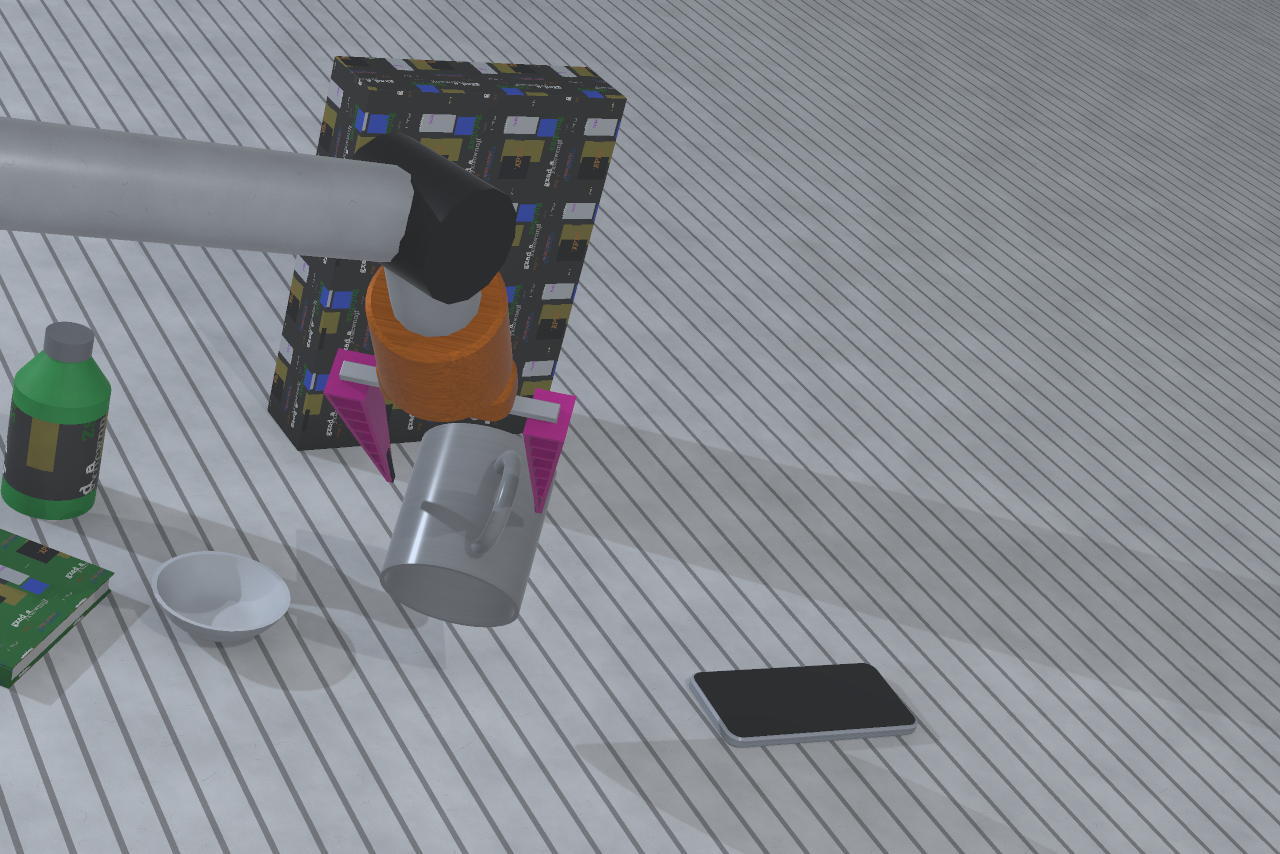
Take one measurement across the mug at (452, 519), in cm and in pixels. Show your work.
Actual size ≈ 8.3 cm
Edges: (401, 506), (537, 543)
Size in the image = sqrt((537 - 401)^2 + (543 - 506)^2) = 141 px
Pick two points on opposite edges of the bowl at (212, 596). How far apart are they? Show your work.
Actual size ≈ 8.1 cm
Edges: (155, 596), (289, 596)
Size in the image = 289 - 155 = 134 px
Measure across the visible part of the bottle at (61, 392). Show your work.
Actual size ≈ 13.1 cm
Edges: (45, 519), (70, 322)
Size in the image = sqrt((70 - 45)^2 + (519 - 322)^2) = 199 px
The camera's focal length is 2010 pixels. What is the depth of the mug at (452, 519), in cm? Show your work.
Distance = focal length * actual size / size in the image = 2010 * 8.3 / 141 = 118.3 cm
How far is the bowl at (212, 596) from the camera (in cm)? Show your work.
Distance = focal length * actual size / size in the image = 2010 * 8.1 / 134 = 121.5 cm
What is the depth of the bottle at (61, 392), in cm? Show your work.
Distance = focal length * actual size / size in the image = 2010 * 13.1 / 199 = 132.3 cm
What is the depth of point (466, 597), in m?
1.228
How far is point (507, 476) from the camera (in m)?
1.142
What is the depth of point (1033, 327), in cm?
202.1
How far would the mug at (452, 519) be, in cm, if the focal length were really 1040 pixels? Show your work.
Distance = focal length * actual size / size in the image = 1040 * 8.3 / 141 = 61.2 cm
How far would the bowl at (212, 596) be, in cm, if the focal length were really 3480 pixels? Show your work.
Distance = focal length * actual size / size in the image = 3480 * 8.1 / 134 = 210.4 cm
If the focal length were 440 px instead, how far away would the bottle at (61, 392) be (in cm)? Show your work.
Distance = focal length * actual size / size in the image = 440 * 13.1 / 199 = 29.0 cm
